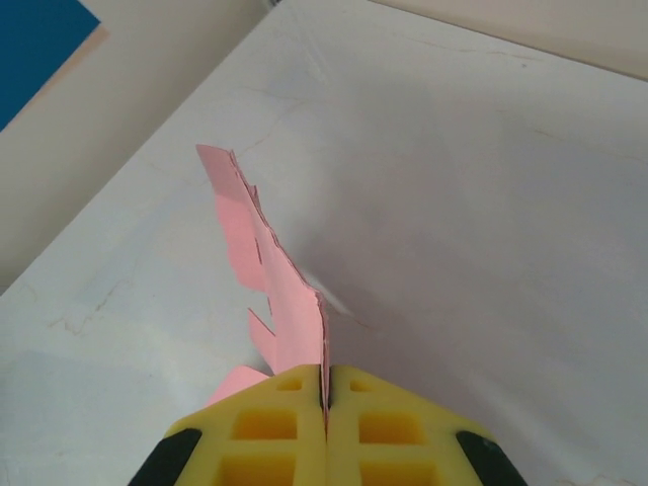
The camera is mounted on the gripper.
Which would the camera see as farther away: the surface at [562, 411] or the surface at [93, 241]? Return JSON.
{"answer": "surface at [93, 241]"}
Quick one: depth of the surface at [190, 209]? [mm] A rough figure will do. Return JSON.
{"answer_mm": 481}
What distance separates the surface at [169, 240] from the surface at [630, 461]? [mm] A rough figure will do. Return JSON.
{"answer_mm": 454}
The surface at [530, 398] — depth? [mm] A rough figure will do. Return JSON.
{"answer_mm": 246}
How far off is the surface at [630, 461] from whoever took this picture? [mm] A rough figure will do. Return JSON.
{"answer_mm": 214}
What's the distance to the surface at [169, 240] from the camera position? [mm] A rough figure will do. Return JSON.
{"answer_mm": 476}
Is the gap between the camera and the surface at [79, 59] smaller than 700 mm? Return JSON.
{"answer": true}
